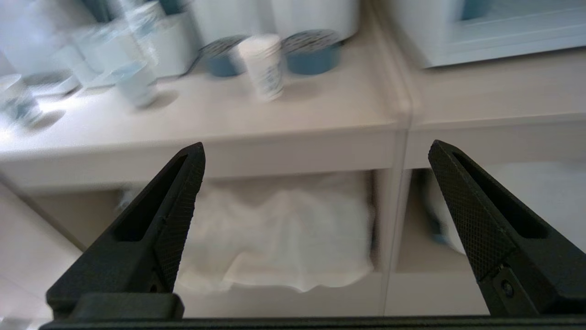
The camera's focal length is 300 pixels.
<question>If only the left half of the picture were blacked out, would the cup at x=133, y=76 be mostly blacked out too?</question>
<answer>Yes</answer>
<question>The cup at x=133, y=76 would vanish from the frame earliest under a pan in which direction, left or right?</question>
<answer>Right</answer>
